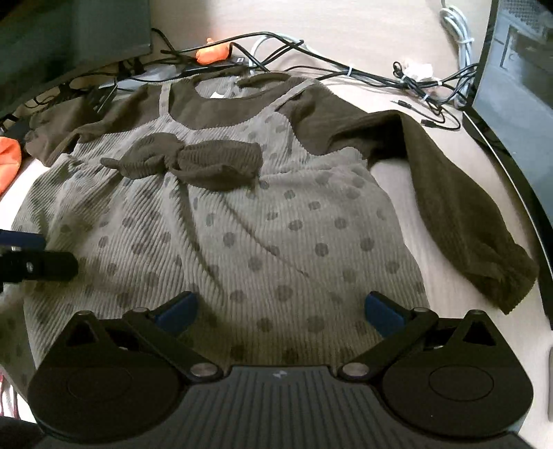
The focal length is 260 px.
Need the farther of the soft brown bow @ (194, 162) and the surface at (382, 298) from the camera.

soft brown bow @ (194, 162)

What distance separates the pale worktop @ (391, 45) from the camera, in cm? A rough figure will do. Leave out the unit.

32

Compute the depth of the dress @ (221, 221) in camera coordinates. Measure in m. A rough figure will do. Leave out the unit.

0.18

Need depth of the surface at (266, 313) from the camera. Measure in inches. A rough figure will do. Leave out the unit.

5

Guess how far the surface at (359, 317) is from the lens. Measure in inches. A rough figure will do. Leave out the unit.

5

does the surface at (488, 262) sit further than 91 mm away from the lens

Yes

